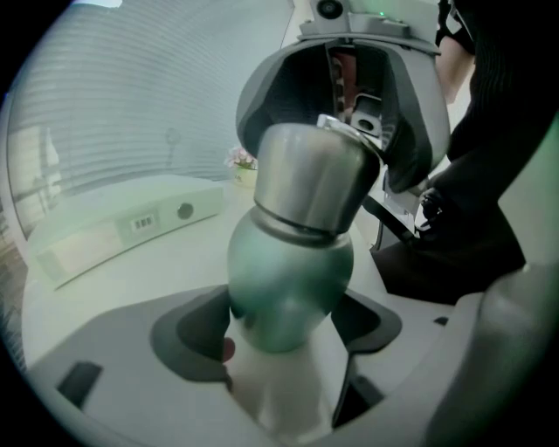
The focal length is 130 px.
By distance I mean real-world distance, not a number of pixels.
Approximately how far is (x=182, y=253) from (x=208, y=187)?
13.7 cm

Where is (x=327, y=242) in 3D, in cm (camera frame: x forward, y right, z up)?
(6.6, 2.5, -1.0)

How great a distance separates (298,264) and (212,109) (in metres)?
0.634

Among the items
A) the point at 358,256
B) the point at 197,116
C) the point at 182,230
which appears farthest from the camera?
the point at 197,116

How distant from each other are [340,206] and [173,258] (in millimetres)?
185

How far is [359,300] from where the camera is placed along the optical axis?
0.249 feet

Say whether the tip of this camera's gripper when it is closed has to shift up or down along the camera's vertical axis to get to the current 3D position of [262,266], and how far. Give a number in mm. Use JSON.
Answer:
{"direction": "up", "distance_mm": 31}

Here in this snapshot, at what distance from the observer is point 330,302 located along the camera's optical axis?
0.073 meters

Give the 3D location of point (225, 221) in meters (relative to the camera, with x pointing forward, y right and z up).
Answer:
(0.248, -0.108, 0.002)

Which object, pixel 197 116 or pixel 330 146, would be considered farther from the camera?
pixel 197 116

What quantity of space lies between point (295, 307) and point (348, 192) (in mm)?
67

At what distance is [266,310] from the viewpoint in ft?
0.232

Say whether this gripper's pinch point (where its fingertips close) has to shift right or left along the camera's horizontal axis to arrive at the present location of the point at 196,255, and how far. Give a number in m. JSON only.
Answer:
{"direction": "left", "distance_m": 0.116}

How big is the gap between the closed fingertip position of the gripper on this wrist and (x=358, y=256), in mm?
180

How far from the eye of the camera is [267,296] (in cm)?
6.7

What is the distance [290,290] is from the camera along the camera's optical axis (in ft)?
0.208

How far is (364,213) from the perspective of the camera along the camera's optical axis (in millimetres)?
729

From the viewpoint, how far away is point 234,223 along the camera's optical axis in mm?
246

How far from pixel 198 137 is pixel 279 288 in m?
0.577

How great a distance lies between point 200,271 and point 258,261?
0.109m

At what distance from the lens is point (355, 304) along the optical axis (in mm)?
77

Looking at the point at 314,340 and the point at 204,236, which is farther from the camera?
the point at 204,236

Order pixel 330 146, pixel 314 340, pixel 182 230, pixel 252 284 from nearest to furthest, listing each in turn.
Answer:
pixel 330 146, pixel 252 284, pixel 314 340, pixel 182 230

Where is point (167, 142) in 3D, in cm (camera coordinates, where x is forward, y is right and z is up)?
(29.8, -35.3, 25.0)

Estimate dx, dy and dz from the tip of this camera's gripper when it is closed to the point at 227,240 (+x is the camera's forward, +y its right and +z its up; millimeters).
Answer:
(85, -90, 25)

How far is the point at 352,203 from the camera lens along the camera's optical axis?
0.194 feet

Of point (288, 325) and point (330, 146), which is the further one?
point (288, 325)
